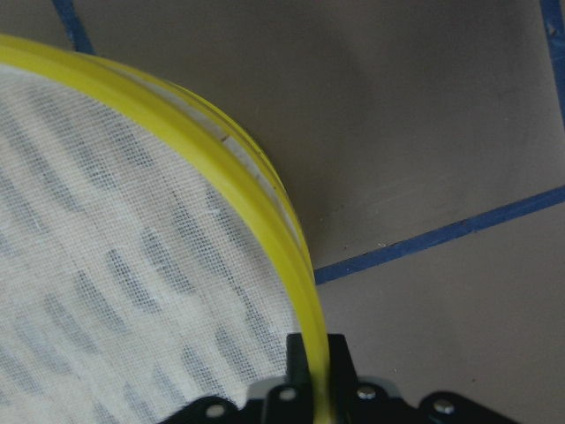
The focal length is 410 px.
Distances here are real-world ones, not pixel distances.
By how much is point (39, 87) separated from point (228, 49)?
0.110 meters

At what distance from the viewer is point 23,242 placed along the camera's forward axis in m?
0.157

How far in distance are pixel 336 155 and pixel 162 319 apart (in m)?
0.133

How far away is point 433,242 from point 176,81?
17.9 centimetres

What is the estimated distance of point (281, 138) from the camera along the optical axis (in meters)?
0.236

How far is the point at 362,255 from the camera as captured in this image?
0.837 feet

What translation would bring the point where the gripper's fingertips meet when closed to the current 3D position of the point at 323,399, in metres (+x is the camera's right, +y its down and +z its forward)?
(0.001, 0.003, -0.028)

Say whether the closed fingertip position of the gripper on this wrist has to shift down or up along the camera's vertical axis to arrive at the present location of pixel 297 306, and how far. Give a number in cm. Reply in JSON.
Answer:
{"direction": "up", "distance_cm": 2.9}

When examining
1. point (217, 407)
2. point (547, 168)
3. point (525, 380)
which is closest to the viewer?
point (217, 407)

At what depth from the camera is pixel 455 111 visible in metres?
0.233

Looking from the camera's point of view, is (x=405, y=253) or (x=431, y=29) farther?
(x=405, y=253)

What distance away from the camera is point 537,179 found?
24.3cm

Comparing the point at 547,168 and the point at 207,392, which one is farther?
the point at 547,168

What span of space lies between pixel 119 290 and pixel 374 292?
0.160 m

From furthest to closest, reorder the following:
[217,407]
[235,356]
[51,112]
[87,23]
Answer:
[87,23] → [235,356] → [51,112] → [217,407]

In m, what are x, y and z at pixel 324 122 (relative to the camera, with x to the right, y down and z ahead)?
(0.023, -0.051, 0.234)

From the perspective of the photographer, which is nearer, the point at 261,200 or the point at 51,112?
the point at 261,200

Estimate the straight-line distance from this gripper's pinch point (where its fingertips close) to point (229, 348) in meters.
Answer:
0.034

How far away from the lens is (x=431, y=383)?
0.920 feet

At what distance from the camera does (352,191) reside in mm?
244

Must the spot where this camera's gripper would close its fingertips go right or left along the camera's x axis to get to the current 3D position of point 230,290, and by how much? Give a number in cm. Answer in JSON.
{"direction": "left", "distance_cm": 3.2}

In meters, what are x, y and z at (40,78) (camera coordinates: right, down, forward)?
(-0.080, -0.044, 0.135)

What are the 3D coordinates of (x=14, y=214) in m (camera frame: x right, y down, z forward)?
(-0.101, 0.001, 0.153)

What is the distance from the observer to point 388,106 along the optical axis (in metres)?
0.232

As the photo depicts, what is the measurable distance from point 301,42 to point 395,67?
2.09 inches

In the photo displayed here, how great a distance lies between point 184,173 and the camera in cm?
14.6
